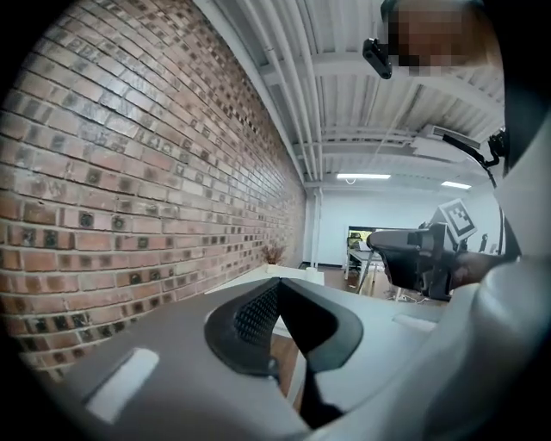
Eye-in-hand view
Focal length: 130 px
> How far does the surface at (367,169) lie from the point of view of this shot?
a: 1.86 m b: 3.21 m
b: 3.21 m
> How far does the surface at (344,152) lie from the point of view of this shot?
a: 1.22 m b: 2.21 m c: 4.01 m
b: 2.21 m
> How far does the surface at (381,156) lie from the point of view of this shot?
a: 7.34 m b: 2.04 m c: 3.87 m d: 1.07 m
b: 2.04 m
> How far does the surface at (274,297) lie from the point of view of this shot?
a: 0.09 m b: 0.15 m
a: 0.09 m
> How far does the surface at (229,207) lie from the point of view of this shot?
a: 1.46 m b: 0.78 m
b: 0.78 m
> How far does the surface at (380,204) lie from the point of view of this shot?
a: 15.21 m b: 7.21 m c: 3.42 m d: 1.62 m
c: 3.42 m
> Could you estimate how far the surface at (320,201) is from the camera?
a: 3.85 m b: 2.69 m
a: 3.85 m
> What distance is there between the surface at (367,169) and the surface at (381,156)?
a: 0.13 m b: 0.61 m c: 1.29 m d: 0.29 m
c: 1.29 m
